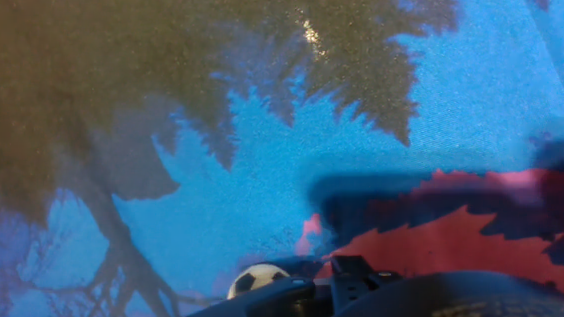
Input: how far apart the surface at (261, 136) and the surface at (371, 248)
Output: 81 millimeters
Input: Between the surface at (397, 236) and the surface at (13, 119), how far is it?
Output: 206 millimeters
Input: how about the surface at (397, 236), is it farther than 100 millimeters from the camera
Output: yes
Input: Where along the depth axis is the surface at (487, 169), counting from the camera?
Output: 229 millimeters
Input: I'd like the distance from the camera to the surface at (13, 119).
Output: 232 millimeters
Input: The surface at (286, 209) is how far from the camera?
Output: 233 millimeters
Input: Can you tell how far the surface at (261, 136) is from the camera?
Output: 231 millimeters
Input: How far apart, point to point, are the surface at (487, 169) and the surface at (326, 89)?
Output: 90 millimeters
